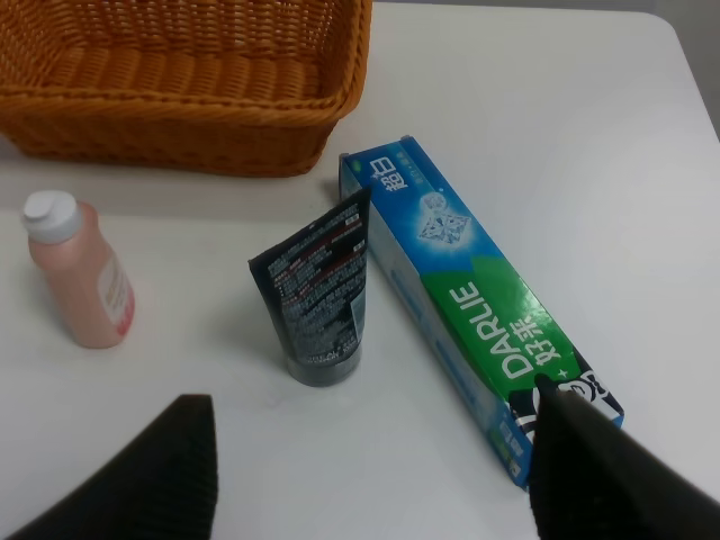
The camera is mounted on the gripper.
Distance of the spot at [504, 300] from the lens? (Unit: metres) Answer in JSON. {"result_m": 0.405}
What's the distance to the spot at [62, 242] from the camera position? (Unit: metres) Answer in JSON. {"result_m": 0.355}
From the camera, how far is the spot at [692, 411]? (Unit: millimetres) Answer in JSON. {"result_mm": 415}
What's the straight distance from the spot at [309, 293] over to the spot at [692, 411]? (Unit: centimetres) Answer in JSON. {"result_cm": 24.6}
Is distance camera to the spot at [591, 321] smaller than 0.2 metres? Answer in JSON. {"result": false}
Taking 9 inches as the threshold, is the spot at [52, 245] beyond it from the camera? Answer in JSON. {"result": true}
